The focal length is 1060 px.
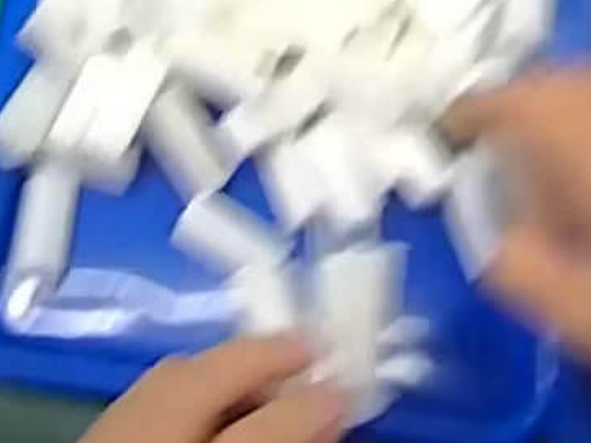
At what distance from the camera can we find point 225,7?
0.429 meters

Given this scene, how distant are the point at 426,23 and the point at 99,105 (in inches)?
5.68

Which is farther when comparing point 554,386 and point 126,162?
point 126,162

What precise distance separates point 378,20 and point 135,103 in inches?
4.31

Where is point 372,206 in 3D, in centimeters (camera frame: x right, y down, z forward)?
(3.2, -0.6, 44.4)

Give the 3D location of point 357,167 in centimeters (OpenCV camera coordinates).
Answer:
(2.6, -2.3, 44.3)

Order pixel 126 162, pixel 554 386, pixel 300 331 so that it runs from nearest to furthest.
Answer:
pixel 300 331 → pixel 554 386 → pixel 126 162

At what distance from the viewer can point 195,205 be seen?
0.444 meters

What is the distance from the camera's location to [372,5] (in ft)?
1.467

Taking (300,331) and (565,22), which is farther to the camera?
(565,22)

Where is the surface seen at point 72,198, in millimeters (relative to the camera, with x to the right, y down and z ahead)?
(-96, -10, 453)

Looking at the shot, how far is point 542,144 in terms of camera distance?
0.342m

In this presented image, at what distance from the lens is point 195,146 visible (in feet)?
1.467

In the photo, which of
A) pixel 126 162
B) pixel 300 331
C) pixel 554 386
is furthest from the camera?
pixel 126 162

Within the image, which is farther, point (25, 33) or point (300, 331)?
point (25, 33)

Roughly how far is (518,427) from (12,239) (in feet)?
0.722

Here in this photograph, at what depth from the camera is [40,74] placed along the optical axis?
44.9cm

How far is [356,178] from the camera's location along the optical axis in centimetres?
44.4

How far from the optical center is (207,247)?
447 millimetres

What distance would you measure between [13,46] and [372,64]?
0.506 ft

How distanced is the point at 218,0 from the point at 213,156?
66 mm

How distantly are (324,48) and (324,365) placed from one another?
0.505 feet

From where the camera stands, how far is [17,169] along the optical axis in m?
0.447
